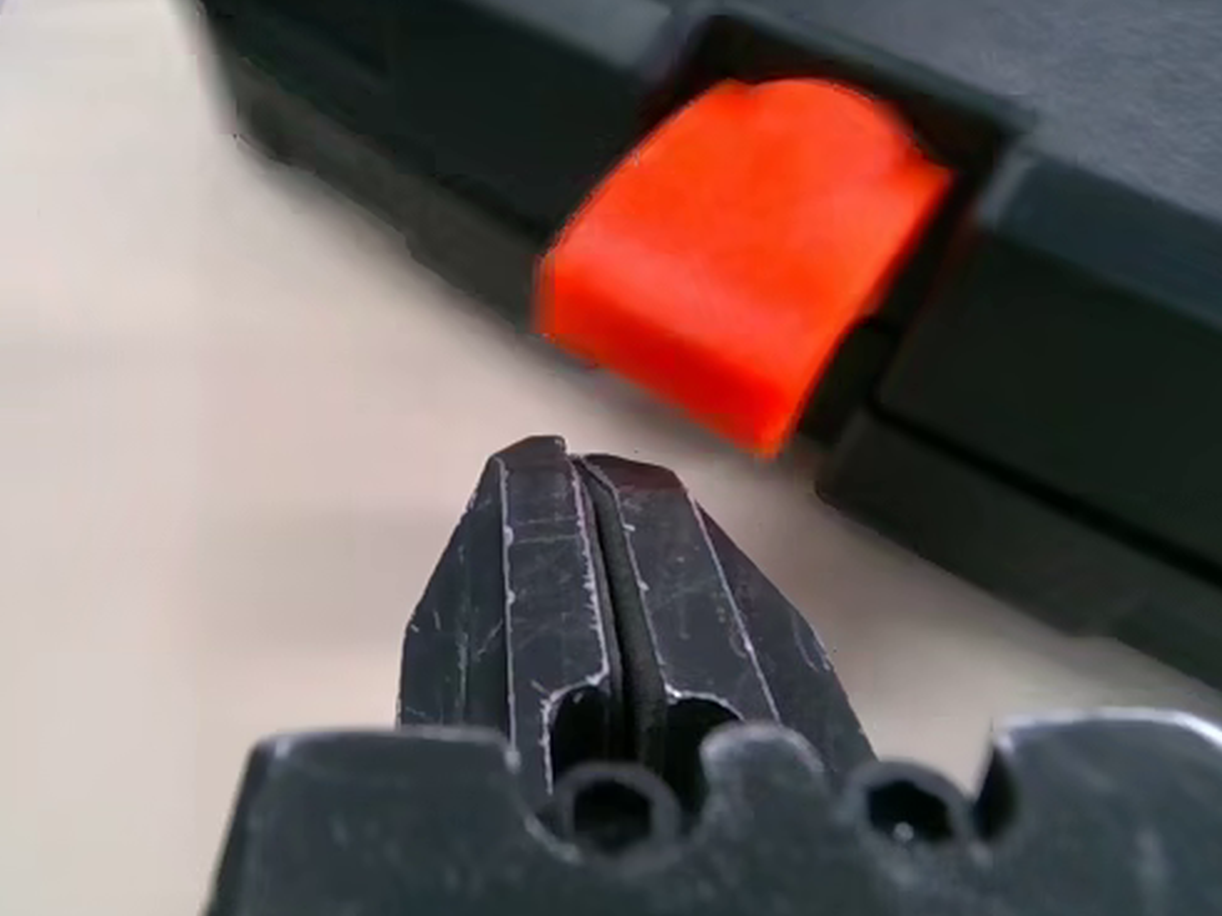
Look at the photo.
Query: the latch at [745, 252] broader than 1 centimeter
(yes/no)
Result: yes
Query: please estimate depth for the latch at [745, 252]
(Unit: cm) Answer in a sentence.
Result: The latch at [745, 252] sits 9.0 centimeters from the camera.
